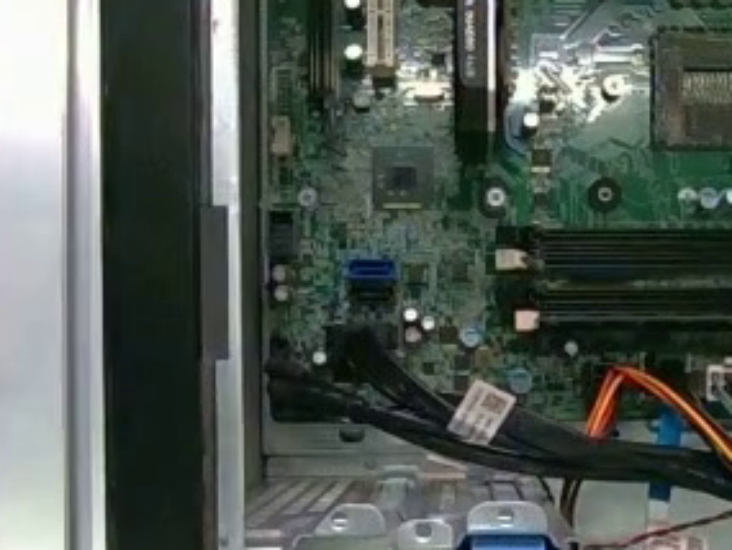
Judge whether the spot at pixel x=132, y=397 lies more than 40 cm away from the camera. no
How far from the camera would you say the spot at pixel x=522, y=34 is? approximately 37.2 cm
Measure the spot at pixel x=350, y=140 to the spot at pixel x=129, y=98, straight line. approximately 16.3 cm
What distance separates the spot at pixel x=707, y=73 from the spot at pixel x=522, y=34? approximately 6.7 cm
Can you tell how far the spot at pixel x=129, y=98 is from the camera? approximately 21.5 cm
distance from camera to the spot at pixel x=697, y=183? approximately 36.0 cm
